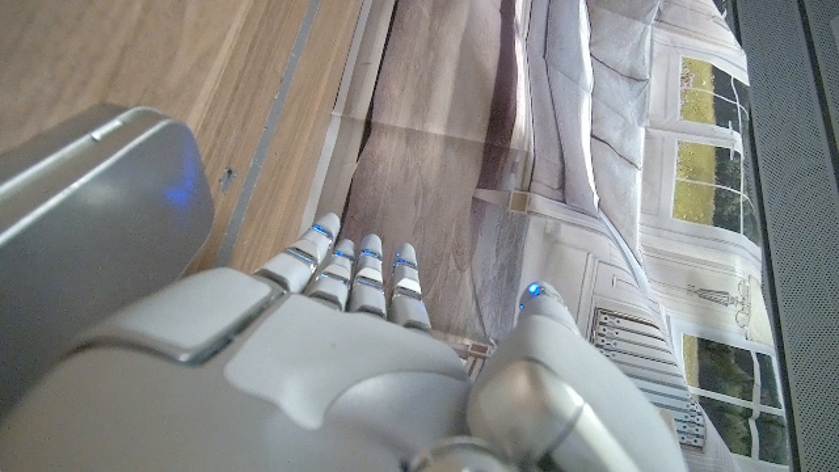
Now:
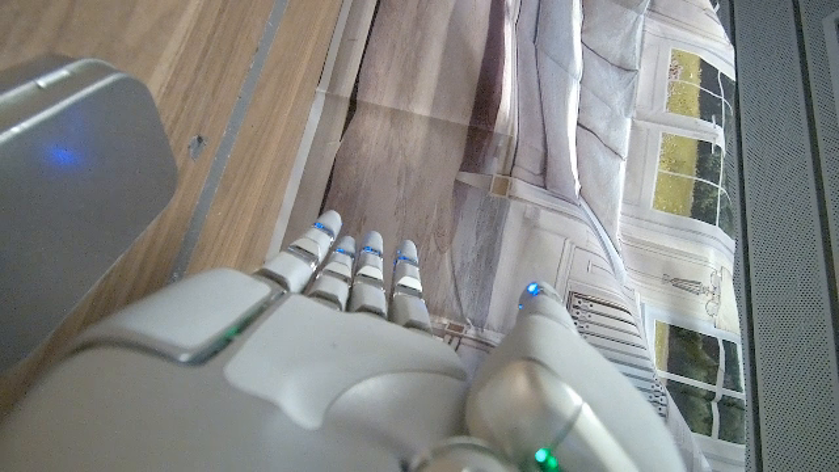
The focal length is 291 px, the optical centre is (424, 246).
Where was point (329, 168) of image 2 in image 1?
[346, 189]
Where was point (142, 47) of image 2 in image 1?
[181, 89]
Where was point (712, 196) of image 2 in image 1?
[734, 202]
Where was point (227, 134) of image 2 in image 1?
[253, 164]
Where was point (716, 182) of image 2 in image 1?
[737, 189]
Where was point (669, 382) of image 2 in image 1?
[702, 399]
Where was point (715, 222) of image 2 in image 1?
[739, 229]
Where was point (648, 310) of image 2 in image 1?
[674, 322]
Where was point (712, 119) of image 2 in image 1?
[729, 125]
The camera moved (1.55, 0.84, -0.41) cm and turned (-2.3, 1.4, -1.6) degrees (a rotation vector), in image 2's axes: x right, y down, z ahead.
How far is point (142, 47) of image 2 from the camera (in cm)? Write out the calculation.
In image 1: (181, 89)
Lens distortion: small, but non-square pixels can throw off triangulation
Depth ≈ 13.2 cm
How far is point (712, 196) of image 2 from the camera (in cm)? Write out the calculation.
In image 1: (734, 202)
Lens distortion: small
With the camera's turn undone = (734, 202) rotated by (2.3, -1.4, 1.6) degrees = (722, 200)
Parallax in x = 722 - 712 = 10 px
Pixels from centre = 722 - 424 = 298 px
Depth = (focal length * move right - pixels from centre * move ahead) / parallax = (291 * 1.55 - 298 * (-0.41)) / 10 = (451.05 - (-122.18)) / 10 = 573.23 / 10 = 57.3 cm
